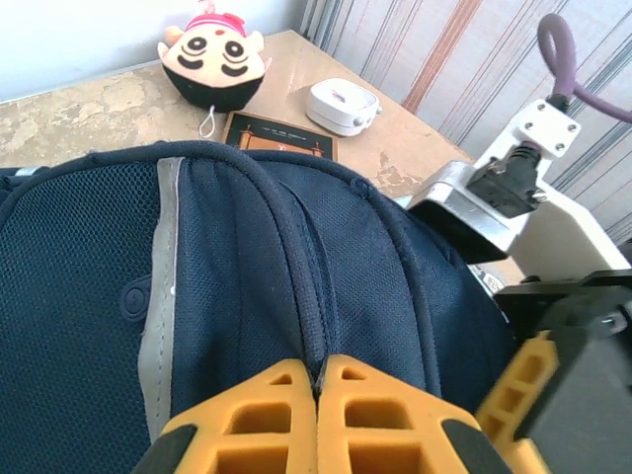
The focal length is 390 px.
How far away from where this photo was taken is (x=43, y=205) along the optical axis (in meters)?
0.121

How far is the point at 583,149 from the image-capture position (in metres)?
0.615

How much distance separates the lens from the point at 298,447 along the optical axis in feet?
0.184

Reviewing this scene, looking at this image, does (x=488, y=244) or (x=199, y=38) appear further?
(x=199, y=38)

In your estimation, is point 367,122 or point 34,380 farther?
point 367,122

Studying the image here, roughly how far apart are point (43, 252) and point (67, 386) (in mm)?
42

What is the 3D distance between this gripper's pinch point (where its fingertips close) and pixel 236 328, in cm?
3.2

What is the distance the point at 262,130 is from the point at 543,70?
450mm

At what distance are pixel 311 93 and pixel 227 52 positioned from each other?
135 millimetres

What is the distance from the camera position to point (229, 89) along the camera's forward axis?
471 mm

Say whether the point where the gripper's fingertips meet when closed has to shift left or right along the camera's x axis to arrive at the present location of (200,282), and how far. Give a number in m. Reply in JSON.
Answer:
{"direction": "left", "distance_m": 0.035}

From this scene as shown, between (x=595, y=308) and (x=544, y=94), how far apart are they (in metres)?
0.624

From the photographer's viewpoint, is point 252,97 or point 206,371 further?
point 252,97

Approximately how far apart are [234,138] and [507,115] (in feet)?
1.543

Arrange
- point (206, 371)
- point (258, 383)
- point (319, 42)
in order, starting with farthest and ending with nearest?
point (319, 42) > point (206, 371) > point (258, 383)

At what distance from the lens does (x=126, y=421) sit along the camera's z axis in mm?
112

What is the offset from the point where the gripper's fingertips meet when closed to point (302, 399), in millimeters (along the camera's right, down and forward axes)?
(-4, -5, -23)

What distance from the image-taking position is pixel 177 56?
455mm

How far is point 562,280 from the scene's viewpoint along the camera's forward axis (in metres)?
0.157

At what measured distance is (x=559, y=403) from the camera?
99mm

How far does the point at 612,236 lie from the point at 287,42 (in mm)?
663

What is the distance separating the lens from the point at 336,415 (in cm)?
6.5

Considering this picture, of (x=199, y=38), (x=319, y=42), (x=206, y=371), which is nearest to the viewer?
(x=206, y=371)

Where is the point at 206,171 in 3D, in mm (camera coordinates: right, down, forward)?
(-32, -20, 118)

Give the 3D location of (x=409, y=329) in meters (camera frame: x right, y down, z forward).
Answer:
(0.028, 0.027, 0.113)

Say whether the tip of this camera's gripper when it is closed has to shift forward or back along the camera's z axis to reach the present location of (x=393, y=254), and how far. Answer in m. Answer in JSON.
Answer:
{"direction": "forward", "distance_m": 0.027}

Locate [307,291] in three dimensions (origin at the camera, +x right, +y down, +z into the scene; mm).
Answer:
(-1, 13, 90)
